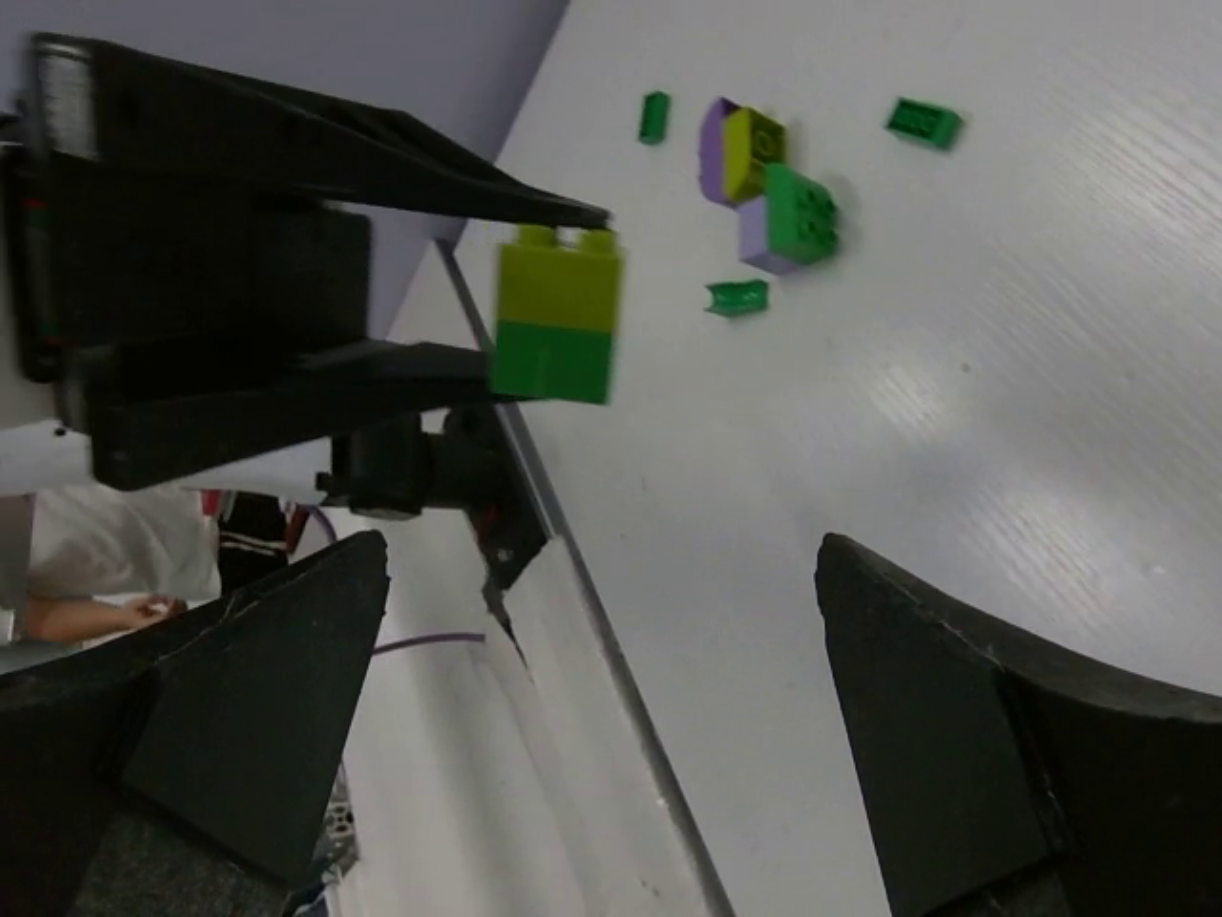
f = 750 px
> If the photo is rotated 90 degrees clockwise, which ends up farther left: the yellow-green lego @ column 753, row 134 or the green brick @ column 541, row 362?
the green brick
> If the yellow-green lego @ column 753, row 134's image x-coordinate (increasing rightward) were mistakenly reported using the green brick @ column 541, row 362's, would the value be too large or too small?
too small
> After rotating the picture half a turn, is the yellow-green lego @ column 753, row 134 on the left or right of the green brick @ column 541, row 362?
left
> Suppose the yellow-green lego @ column 753, row 134 and the green brick @ column 541, row 362 were aligned directly in front of the lens, one behind the other. Which would be hidden, the green brick @ column 541, row 362 or the yellow-green lego @ column 753, row 134?
the yellow-green lego
> If a robot cleared objects in order of distance from the camera, farthest first, would the yellow-green lego @ column 753, row 134 be cleared before the green brick @ column 541, row 362?
yes
